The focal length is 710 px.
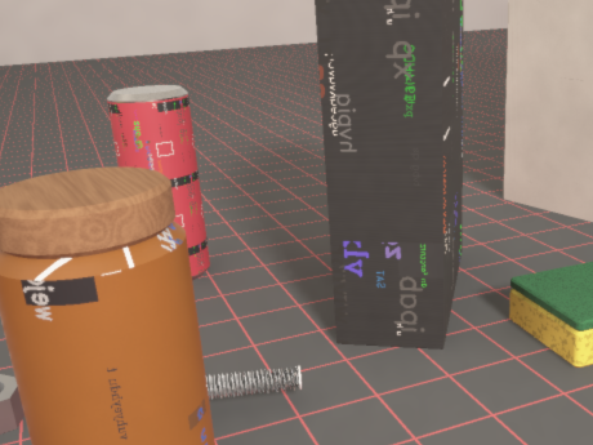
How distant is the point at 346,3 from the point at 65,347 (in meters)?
0.212

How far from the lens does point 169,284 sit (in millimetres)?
231

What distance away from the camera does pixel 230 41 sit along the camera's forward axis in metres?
2.881

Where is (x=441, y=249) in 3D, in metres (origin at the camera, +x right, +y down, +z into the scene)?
(0.077, 0.014, 0.369)

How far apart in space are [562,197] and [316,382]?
334mm

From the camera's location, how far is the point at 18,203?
221 millimetres

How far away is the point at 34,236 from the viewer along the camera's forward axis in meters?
0.213

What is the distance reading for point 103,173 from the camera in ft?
0.828

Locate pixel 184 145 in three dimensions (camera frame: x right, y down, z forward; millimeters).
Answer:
(-75, -52, 491)

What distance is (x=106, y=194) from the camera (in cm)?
22.5

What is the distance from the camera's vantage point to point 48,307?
21.6cm

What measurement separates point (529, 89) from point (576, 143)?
66mm

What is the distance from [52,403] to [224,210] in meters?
0.462

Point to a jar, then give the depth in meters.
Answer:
(107, 361), 0.222 meters

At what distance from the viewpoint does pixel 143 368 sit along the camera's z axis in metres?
0.228

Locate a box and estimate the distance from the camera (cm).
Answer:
(391,119), 35.6 cm
